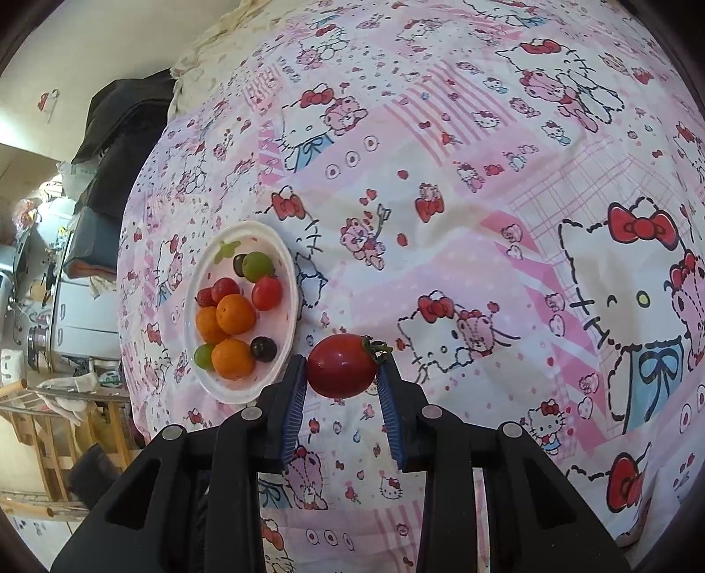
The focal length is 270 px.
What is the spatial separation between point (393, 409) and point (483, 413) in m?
0.10

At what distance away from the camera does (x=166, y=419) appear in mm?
315

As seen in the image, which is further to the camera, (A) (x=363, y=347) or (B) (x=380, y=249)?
(B) (x=380, y=249)

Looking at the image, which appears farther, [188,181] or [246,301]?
[188,181]

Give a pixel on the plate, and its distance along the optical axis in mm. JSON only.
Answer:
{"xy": [289, 281], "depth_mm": 237}

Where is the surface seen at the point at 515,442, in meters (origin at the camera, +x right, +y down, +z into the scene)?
(0.050, 0.043, 0.057)

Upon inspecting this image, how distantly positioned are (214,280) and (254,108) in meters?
0.29

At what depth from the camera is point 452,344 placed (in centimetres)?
15.6

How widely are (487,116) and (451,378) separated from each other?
193 mm

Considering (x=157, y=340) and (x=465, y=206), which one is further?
(x=157, y=340)

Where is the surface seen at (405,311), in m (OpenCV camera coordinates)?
(0.042, 0.012, 0.177)

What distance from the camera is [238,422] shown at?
7.2 centimetres

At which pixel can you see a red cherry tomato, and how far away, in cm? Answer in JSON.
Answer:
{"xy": [341, 366], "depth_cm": 11.5}

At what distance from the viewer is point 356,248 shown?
22.1 centimetres

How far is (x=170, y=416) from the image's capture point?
31.5cm

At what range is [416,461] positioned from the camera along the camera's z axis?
6.3 cm

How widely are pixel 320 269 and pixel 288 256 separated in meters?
0.03

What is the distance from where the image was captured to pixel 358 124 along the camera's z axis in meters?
0.23

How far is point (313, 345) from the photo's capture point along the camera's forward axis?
0.737ft
